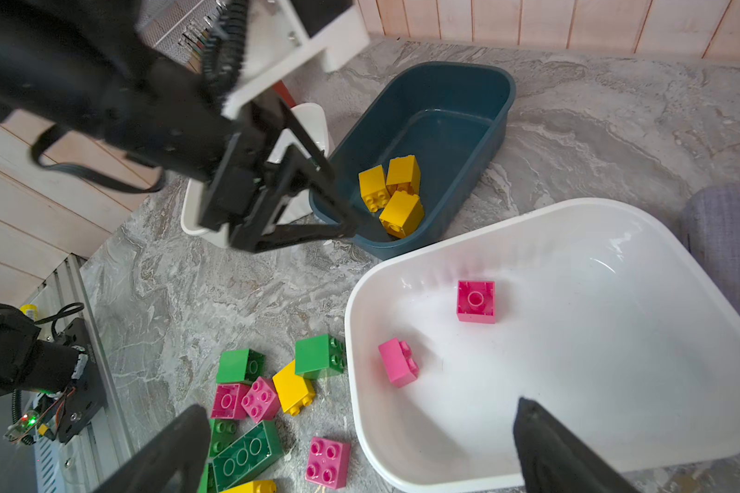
[request] Turning the camera which way, right or left, would succeed in moving the green lego near (256, 450) toward the centre of the frame?
[reply] left
[request] In an image editor, if I drag the green lego near (256, 450) horizontally until it overlaps the gripper, which direction, right or left, do I drag?
[reply] right
